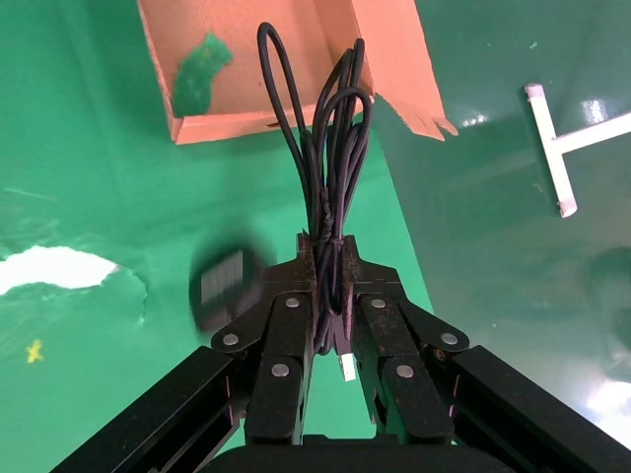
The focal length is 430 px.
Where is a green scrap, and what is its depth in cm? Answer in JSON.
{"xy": [197, 70], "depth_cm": 37.3}
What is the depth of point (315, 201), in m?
0.149
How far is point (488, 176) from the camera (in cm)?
113.1
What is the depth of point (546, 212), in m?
1.188
